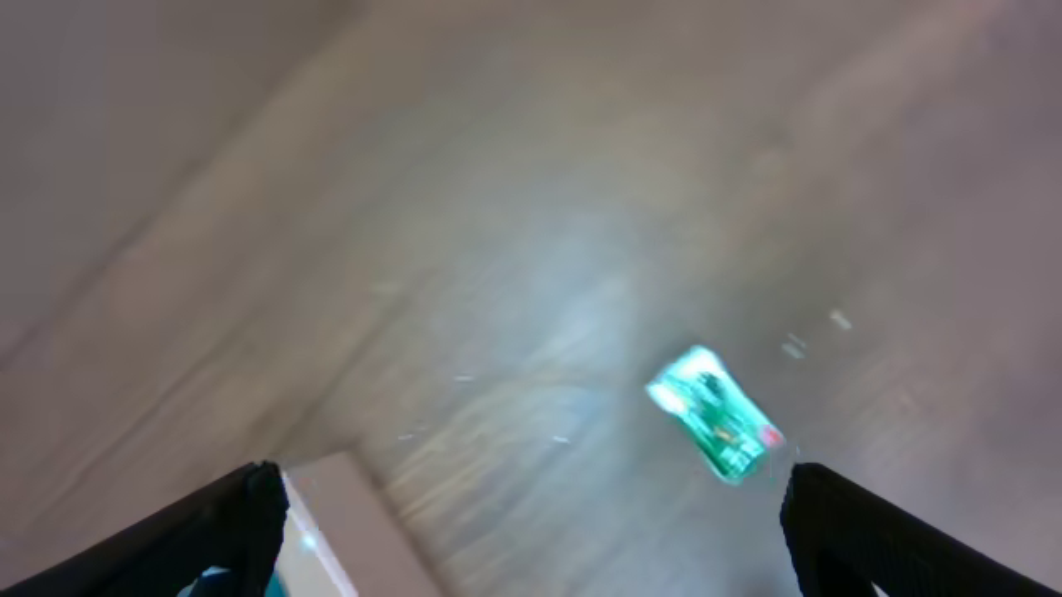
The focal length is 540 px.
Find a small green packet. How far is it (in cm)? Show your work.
Position in the image: (714, 413)
Edges: (671, 361), (756, 463)
Size in the image = √((756 − 671)² + (463 − 361)²) = 133 px
Real size ≈ 9.5 cm
Distance from the camera = focal length × real size / size in the image = 540 × 9.5 / 133 = 38.6 cm
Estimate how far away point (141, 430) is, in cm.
53.7
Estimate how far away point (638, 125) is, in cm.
46.0
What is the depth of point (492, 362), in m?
0.469
